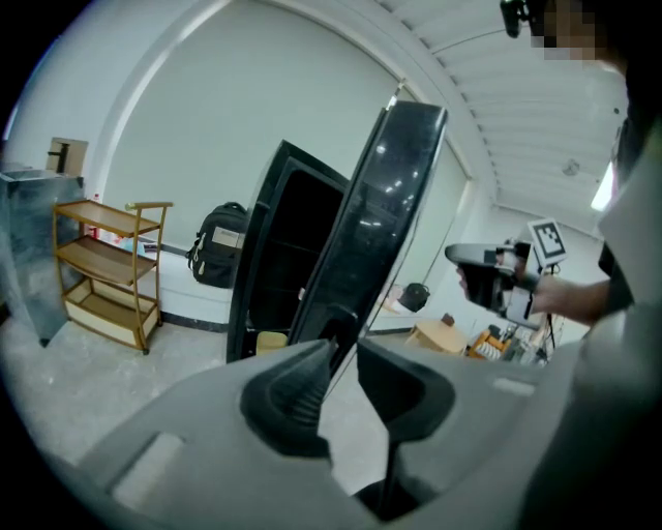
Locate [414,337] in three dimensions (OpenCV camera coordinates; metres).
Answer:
(0.739, 0.696, 1.303)

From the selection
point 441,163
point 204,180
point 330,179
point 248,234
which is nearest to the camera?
point 248,234

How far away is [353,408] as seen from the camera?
864 millimetres

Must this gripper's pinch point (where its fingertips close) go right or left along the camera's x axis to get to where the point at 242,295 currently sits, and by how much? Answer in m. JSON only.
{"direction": "left", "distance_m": 0.163}

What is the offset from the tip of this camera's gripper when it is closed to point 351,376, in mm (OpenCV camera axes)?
(121, 886, 1031)

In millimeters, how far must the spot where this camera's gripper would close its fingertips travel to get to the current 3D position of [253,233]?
200

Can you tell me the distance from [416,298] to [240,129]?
232.2 cm

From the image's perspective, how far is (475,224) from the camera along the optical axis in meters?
1.815

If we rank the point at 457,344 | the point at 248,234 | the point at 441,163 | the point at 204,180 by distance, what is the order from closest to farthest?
the point at 248,234
the point at 204,180
the point at 457,344
the point at 441,163

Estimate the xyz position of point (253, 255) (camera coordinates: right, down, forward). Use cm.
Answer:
(-12.8, -1.4, 22.8)

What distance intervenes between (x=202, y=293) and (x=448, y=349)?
73.32 inches

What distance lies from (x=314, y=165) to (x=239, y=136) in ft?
3.169

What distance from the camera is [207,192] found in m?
0.761

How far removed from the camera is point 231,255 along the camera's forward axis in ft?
2.498

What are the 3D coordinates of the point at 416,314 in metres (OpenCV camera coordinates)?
(1.106, 0.688, 1.957)

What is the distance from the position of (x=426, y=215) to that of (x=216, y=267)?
206.6 centimetres

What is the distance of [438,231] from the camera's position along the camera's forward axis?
75.33 inches

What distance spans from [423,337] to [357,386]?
0.712m

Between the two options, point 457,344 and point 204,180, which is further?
point 457,344

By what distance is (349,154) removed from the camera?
41.49 inches

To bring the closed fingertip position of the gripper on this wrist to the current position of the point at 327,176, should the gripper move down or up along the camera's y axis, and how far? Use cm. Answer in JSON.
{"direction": "up", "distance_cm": 20.0}

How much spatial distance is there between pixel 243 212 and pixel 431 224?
2029 mm

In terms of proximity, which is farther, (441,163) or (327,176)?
(441,163)

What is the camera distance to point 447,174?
1590 mm

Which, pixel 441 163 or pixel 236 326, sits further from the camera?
pixel 441 163

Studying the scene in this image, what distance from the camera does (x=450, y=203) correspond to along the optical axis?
1832 mm

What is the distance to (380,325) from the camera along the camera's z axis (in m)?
1.644
